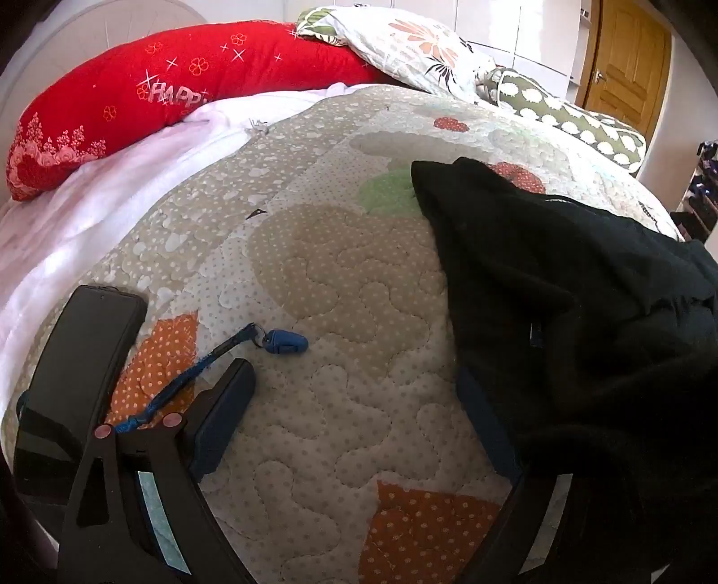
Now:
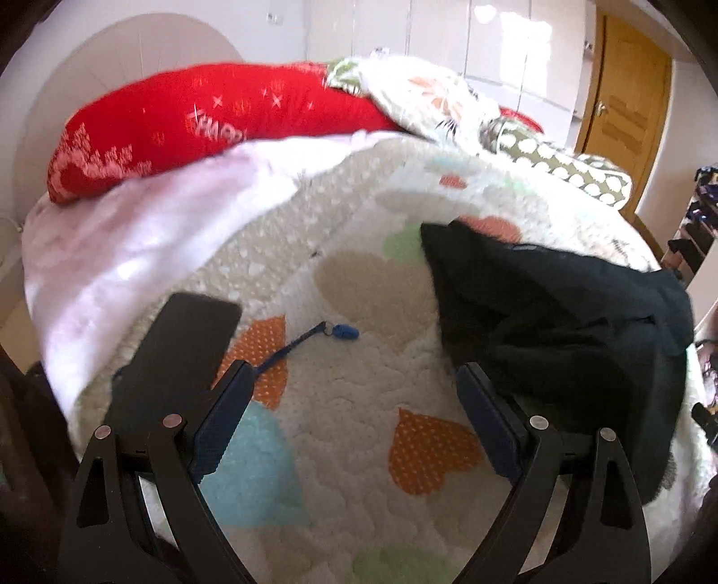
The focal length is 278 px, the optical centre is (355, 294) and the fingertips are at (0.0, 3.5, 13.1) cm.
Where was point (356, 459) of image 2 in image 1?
[300, 570]
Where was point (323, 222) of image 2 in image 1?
[276, 172]
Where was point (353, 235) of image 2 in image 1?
[315, 183]
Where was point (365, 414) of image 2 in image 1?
[316, 496]
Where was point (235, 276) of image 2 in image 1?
[150, 255]
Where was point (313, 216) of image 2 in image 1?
[264, 166]
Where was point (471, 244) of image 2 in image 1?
[488, 190]
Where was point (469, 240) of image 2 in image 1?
[484, 184]
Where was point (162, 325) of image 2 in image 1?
[62, 333]
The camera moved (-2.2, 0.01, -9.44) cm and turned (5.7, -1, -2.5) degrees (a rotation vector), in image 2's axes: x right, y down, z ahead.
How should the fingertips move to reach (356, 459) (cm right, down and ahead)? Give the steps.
Match in image 1: (300, 570)
Lens distortion: too large to triangulate
Depth ≈ 14.4 cm
Right of the camera ≈ 0.0 cm
Down from the camera ≈ 9.8 cm
From the fingertips = (right, down, depth) - fingertips = (0.0, 9.8, 14.4) - (0.0, 3.5, 13.1) = (0.0, 6.3, 1.3) cm
Would the fingertips close on that exact spot? no
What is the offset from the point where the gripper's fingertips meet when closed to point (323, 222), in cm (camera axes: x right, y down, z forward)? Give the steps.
Match in image 1: (276, 172)
Lens distortion: too large to triangulate
Depth ≈ 31.8 cm
Right of the camera ≈ -3.7 cm
Down from the camera ≈ -8.5 cm
From the fingertips = (right, down, depth) - fingertips = (-3.7, -8.5, 31.8) - (0.0, 3.5, 13.1) = (-3.7, -12.0, 18.7) cm
Would the fingertips close on that exact spot? no
